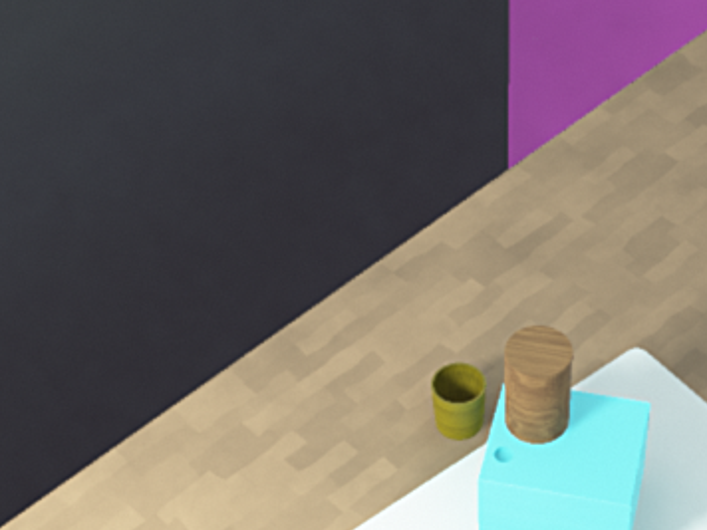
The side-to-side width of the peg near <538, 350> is 3.9 cm.
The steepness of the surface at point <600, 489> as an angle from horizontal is 1 degree.
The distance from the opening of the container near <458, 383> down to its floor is 3.4 cm.
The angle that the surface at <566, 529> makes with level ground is 90 degrees.
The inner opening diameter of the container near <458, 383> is 3.2 cm.
